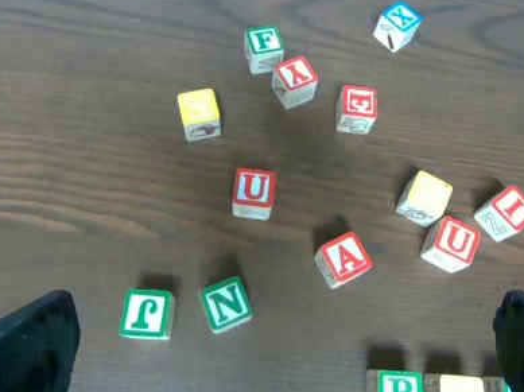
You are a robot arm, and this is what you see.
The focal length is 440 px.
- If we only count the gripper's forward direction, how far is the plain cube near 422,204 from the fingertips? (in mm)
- 224 mm
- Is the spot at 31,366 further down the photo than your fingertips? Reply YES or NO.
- YES
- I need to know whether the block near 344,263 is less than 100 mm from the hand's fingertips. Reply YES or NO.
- NO
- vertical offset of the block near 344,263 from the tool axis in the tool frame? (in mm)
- 133 mm down
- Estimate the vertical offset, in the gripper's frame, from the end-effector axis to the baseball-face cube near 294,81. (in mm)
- 32 mm down
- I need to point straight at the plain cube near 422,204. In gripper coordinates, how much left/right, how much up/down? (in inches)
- 4.3 in right; 4.3 in down
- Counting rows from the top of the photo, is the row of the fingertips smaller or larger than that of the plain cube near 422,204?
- larger
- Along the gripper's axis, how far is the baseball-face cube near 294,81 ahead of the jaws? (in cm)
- 30.1 cm
